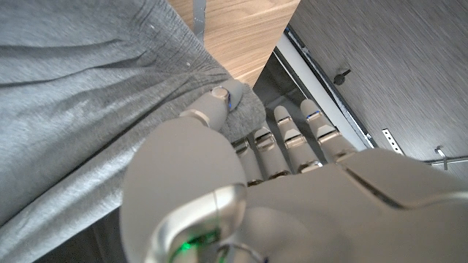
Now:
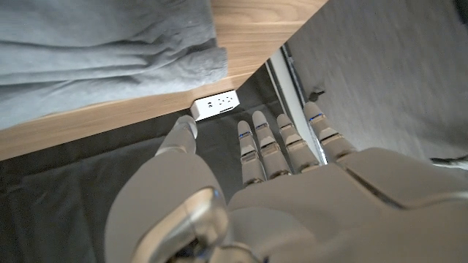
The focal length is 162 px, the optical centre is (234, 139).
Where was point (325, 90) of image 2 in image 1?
[350, 69]
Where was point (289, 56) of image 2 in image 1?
[301, 46]
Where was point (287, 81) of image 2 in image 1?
[306, 71]
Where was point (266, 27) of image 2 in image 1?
[263, 16]
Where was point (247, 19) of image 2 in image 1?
[243, 13]
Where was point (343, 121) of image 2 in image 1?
[380, 95]
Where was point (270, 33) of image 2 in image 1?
[269, 20]
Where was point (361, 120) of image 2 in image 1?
[403, 87]
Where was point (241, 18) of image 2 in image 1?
[237, 14]
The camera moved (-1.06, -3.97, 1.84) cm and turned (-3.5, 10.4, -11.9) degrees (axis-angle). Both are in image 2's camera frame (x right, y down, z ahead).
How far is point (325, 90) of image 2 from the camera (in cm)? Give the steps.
Match in image 1: (350, 69)
Lens distortion: small, but non-square pixels can throw off triangulation
Depth ≈ 147.8 cm
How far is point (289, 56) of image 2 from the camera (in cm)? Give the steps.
Match in image 1: (301, 46)
Lens distortion: small, but non-square pixels can throw off triangulation
Depth ≈ 158.7 cm
